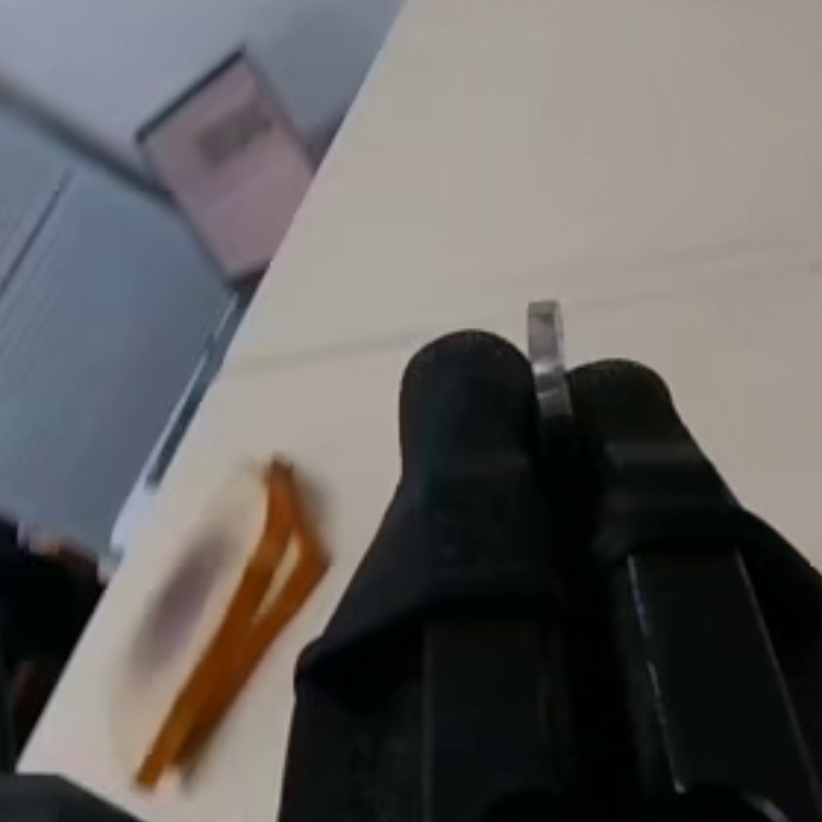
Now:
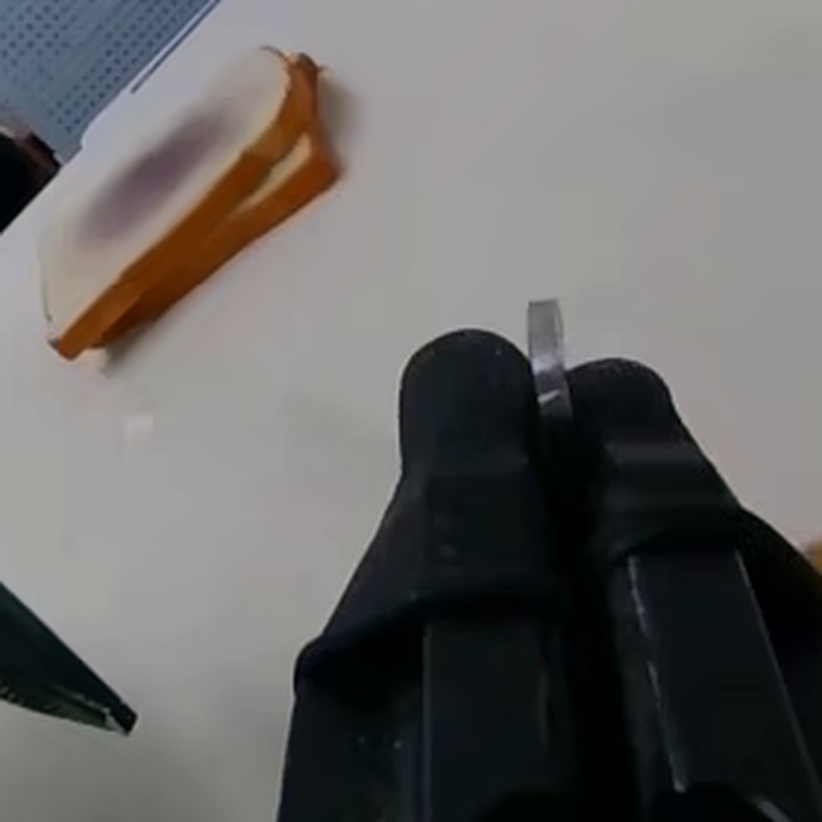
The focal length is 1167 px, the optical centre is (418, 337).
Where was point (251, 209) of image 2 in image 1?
[265, 613]
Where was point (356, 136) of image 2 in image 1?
[335, 521]
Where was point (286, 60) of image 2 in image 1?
[261, 473]
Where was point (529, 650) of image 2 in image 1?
on the gripper
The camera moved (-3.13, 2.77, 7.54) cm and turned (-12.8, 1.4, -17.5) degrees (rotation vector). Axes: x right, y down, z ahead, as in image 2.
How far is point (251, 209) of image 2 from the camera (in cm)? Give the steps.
In image 1: (265, 613)
Lens distortion: small
Corrected for the turn = (265, 613) rotated by (12.8, -1.4, 17.5) degrees = (204, 290)
Parallax in y = 290 - 209 = 81 px
Pixels from centre = 290 - 337 = -47 px
Depth = (focal length * move down - pixels from centre * move ahead) / parallax = (1167 * 2.77 - (-47) * 7.54) / 81 = (3232.59 - (-354.38)) / 81 = 3586.97 / 81 = 44.3 cm
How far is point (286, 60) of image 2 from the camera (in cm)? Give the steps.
In image 1: (261, 473)
Lens distortion: small
Corrected for the turn = (261, 473) rotated by (12.8, -1.4, 17.5) degrees = (237, 157)
Parallax in y = 157 - 60 = 97 px
Pixels from centre = 157 - 337 = -180 px
Depth = (focal length * move down - pixels from centre * move ahead) / parallax = (1167 * 2.77 - (-180) * 7.54) / 97 = (3232.59 - (-1357.2)) / 97 = 4589.79 / 97 = 47.3 cm
